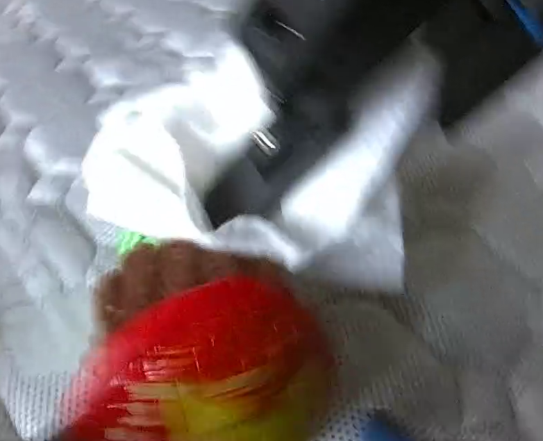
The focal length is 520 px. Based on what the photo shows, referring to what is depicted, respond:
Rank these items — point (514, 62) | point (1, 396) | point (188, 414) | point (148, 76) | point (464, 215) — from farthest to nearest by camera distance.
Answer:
point (148, 76) → point (464, 215) → point (1, 396) → point (514, 62) → point (188, 414)

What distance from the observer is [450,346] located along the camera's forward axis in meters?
0.197

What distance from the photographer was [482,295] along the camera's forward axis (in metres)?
0.218

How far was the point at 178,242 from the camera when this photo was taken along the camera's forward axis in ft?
0.519

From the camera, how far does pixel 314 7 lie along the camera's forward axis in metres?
0.104

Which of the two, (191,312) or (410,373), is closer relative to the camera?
(191,312)

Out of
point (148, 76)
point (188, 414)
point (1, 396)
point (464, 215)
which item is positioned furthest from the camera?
point (148, 76)

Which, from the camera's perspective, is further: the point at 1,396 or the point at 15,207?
the point at 15,207

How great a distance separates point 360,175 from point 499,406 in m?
0.110

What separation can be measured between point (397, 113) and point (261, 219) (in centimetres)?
5.1

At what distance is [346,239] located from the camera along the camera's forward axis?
0.495 feet

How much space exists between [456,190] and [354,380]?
13.5 cm

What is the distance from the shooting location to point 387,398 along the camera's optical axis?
0.180 metres

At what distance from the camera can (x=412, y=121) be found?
0.135m

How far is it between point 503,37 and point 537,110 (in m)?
0.249

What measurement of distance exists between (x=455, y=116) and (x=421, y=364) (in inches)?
3.78

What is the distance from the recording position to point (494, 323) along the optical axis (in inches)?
8.10

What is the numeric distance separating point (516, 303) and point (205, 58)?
0.288 meters

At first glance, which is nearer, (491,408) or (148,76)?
(491,408)

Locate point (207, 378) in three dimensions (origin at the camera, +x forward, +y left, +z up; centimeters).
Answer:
(11.4, 1.4, -3.6)

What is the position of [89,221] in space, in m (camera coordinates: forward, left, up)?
(0.249, 0.091, 0.001)

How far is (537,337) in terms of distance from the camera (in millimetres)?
201

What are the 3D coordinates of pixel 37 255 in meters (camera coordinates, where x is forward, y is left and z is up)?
(0.230, 0.112, -0.015)
